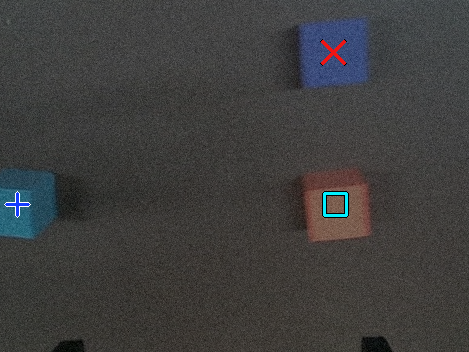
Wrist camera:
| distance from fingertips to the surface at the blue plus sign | 42.4 cm |
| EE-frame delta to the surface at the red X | 8.8 cm to the right / 14.4 cm up / 29.9 cm forward |
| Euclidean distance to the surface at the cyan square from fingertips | 34.7 cm |
